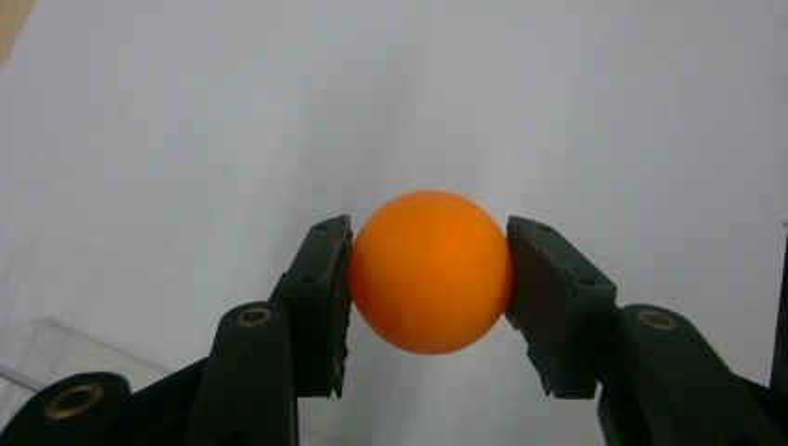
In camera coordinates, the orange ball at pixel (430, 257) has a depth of 7.6 centimeters.
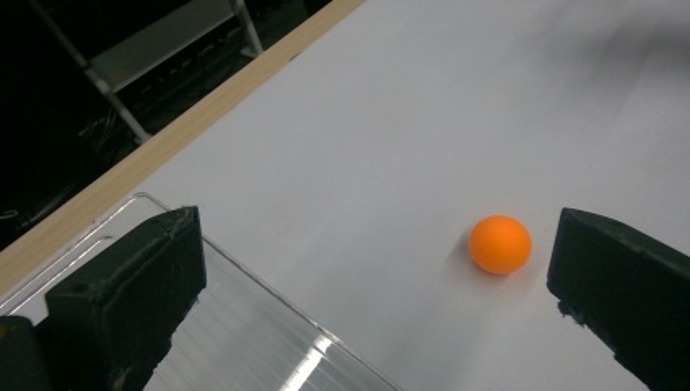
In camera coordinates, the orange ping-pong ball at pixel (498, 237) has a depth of 23.3 centimeters.
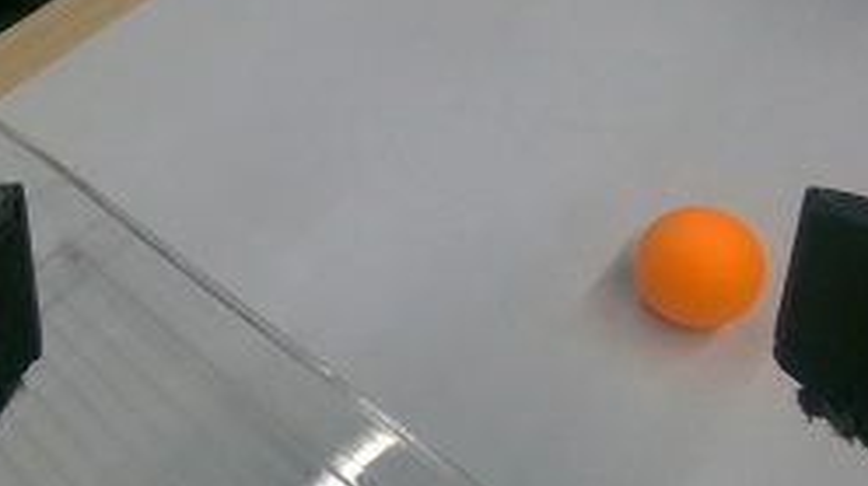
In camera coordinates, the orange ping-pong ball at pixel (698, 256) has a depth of 24.3 centimeters.
